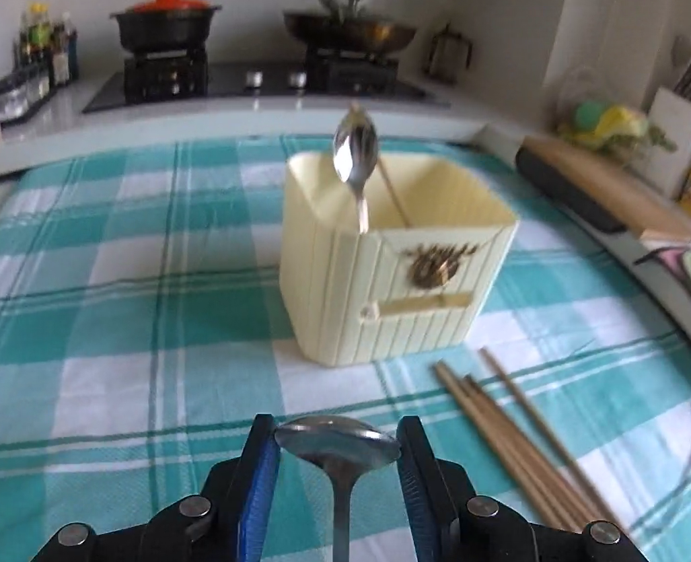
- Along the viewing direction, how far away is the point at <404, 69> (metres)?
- 1.224 metres.
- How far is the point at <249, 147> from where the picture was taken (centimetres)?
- 63.1 centimetres.
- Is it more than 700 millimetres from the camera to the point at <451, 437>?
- No.
